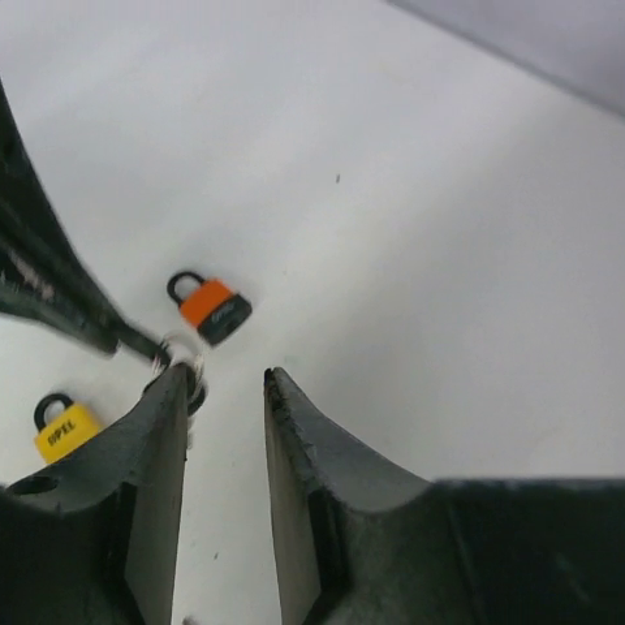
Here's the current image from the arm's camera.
<question>If the yellow OPEL padlock located at x=73, y=426 and the orange padlock located at x=215, y=309 traded places, would the orange padlock located at x=215, y=309 then be on the right or left of the yellow OPEL padlock located at x=73, y=426 in the photo?</question>
<answer>left</answer>
<question>If I tell someone standing where the camera is to look right of the orange padlock located at x=215, y=309 to find the yellow OPEL padlock located at x=73, y=426, is that correct advice?</question>
<answer>no</answer>
